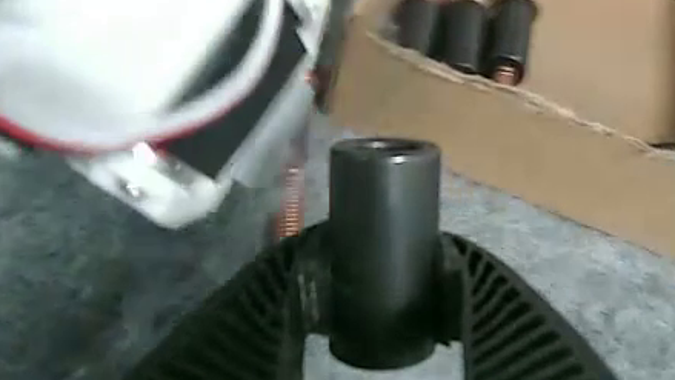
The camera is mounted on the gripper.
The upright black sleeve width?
~19 mm.
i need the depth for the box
~222 mm.
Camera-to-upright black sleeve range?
~107 mm.
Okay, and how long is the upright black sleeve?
~37 mm.
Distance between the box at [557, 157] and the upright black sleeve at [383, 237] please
~125 mm.
